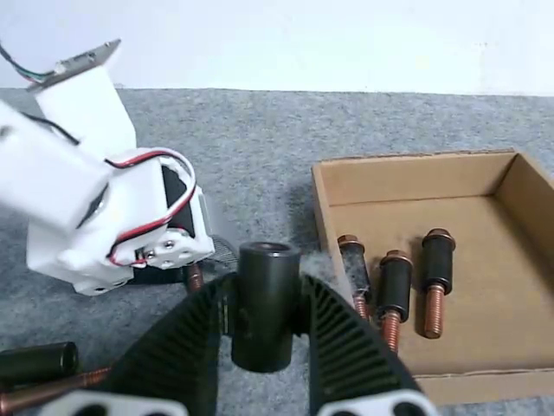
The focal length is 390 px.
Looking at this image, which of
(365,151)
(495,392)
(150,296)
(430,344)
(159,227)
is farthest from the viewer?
(365,151)

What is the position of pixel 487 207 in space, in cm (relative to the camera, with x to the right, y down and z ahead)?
(15.0, -0.1, 29.2)

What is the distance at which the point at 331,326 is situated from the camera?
0.332 ft

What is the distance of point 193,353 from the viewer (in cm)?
8.9

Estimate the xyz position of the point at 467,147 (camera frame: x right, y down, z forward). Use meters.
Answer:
(0.164, -0.055, 0.358)

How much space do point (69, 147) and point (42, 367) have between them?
11.6 centimetres

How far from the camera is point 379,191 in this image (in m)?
0.288

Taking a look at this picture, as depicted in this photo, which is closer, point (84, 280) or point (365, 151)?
point (84, 280)

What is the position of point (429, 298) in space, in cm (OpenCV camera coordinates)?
(8.2, 5.2, 22.4)

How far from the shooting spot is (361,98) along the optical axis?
42.6cm

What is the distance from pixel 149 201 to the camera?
16.1 centimetres

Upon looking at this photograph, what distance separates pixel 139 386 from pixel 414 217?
0.242m

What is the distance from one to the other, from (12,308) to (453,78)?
1.451 feet

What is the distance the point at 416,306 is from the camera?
229 mm

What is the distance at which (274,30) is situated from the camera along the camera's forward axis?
39.5 cm

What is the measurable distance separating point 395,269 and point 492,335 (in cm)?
6.1

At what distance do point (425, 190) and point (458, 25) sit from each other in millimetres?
207

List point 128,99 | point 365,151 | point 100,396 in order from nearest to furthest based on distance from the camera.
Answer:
point 100,396, point 365,151, point 128,99

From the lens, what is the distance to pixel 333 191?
0.284 meters

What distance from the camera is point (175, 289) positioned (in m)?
0.236

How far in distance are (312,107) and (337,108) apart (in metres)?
0.025

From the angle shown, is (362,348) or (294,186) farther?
(294,186)

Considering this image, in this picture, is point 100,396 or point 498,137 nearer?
point 100,396
